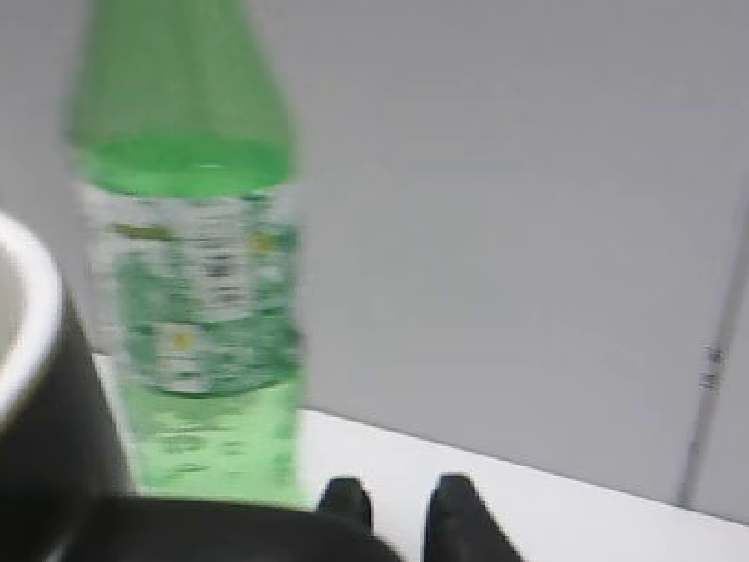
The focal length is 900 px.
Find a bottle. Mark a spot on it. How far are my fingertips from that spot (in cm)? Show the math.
Where the fingertips would meet: at (400, 550), depth ≈ 12.1 cm
Bottle: at (178, 136), depth ≈ 21.8 cm
Ahead = object depth − fingertip depth = 21.8 − 12.1 = 9.7 cm
Right of the fingertips ≈ -5.4 cm
Down from the fingertips ≈ -8.0 cm
Total distance = √(ahead² + right² + down²) = √(9.7² + (-5.4)² + (-8.0)²) = 13.7 cm
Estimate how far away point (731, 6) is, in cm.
28.5
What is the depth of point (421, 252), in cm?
36.2
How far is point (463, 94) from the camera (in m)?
0.33
